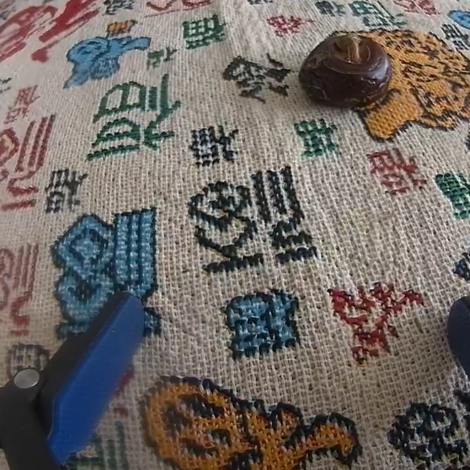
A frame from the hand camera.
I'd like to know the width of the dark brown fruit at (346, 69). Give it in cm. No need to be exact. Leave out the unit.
4

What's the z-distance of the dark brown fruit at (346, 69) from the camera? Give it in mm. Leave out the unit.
153

